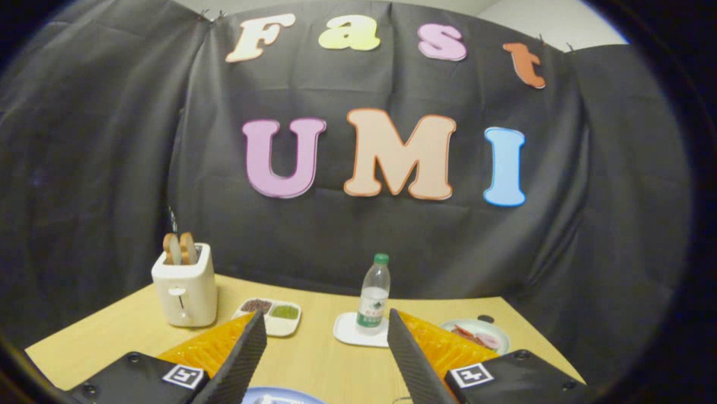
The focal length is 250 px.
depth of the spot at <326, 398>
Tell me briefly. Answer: The depth of the spot at <326, 398> is 0.288 metres.
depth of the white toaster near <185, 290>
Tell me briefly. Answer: The depth of the white toaster near <185, 290> is 0.384 metres.
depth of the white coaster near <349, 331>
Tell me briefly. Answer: The depth of the white coaster near <349, 331> is 0.506 metres.
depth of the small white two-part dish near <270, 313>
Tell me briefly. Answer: The depth of the small white two-part dish near <270, 313> is 0.516 metres.
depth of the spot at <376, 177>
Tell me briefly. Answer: The depth of the spot at <376, 177> is 0.740 metres.
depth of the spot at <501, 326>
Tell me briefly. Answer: The depth of the spot at <501, 326> is 0.530 metres.
